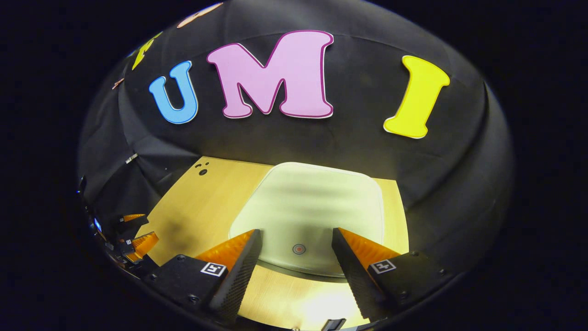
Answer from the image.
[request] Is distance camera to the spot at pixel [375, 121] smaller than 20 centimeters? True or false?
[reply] False
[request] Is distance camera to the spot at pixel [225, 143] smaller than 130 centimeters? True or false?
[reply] True
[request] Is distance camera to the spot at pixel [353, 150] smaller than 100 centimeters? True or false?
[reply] True
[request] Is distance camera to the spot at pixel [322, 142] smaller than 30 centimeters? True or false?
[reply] False
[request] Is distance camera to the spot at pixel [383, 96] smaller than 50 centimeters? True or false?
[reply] True
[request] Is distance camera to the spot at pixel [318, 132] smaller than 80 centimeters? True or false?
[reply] True
